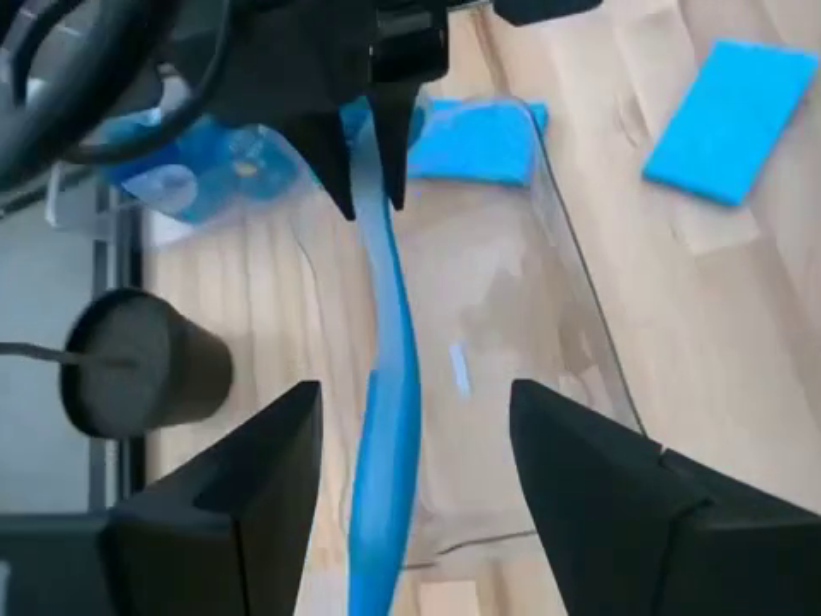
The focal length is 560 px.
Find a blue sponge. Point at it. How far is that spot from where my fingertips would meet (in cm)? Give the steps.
Where the fingertips would meet: pixel (421, 409), depth ~ 11.0 cm
Blue sponge: pixel (726, 129), depth ~ 35.7 cm
Ahead = object depth - fingertip depth = 35.7 - 11.0 = 24.7 cm
Right of the fingertips ~ 22.1 cm
Down from the fingertips ~ -13.9 cm
Straight-line distance = sqrt(ahead**2 + right**2 + down**2) = sqrt(24.7**2 + 22.1**2 + (-13.9)**2) = 35.9 cm
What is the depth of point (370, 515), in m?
0.173
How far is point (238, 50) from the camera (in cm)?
14.3
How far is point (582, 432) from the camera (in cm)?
8.0
